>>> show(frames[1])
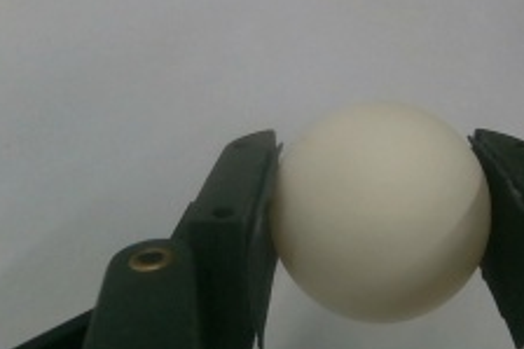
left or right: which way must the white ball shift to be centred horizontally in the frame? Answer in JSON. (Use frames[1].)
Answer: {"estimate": "left"}
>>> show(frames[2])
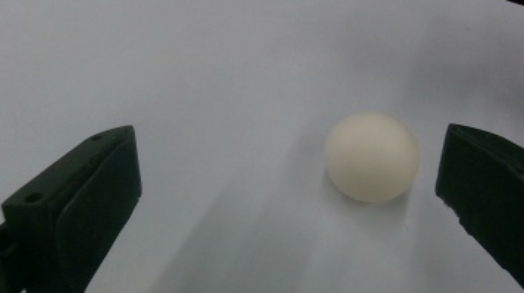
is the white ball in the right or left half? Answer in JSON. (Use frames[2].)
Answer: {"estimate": "right"}
